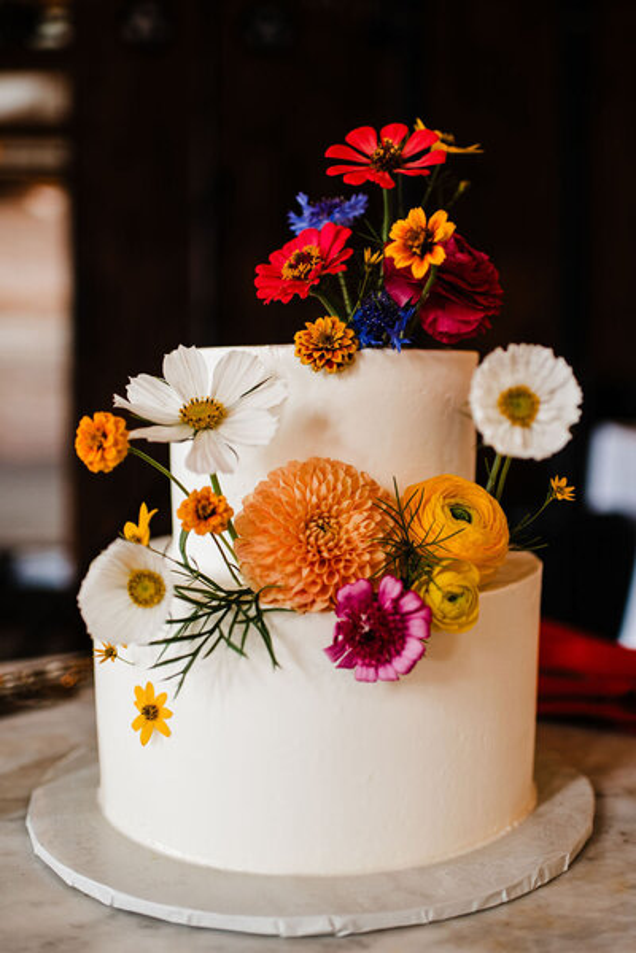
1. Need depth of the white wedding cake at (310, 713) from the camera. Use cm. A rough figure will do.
67cm
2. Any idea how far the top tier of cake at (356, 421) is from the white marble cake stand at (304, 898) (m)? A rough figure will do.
0.22m
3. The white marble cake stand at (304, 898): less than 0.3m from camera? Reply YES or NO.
NO
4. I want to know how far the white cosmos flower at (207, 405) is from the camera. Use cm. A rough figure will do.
65cm
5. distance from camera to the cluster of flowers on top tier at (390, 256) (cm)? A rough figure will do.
67cm
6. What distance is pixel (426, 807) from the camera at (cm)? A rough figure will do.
69cm
